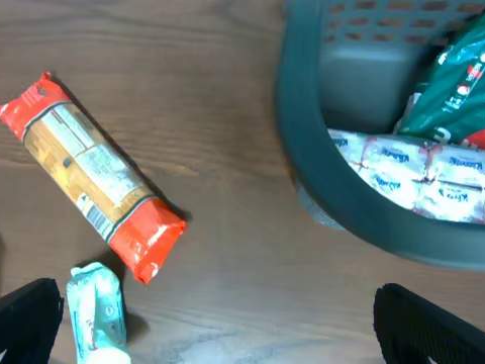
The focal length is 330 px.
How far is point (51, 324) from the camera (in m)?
0.093
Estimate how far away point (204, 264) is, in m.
0.396
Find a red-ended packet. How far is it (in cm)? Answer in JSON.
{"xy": [132, 220], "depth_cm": 37.3}
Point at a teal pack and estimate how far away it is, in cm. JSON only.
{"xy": [474, 110], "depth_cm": 30.5}
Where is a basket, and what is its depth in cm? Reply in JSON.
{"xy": [362, 44], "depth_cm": 40.4}
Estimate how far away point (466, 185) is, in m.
0.268
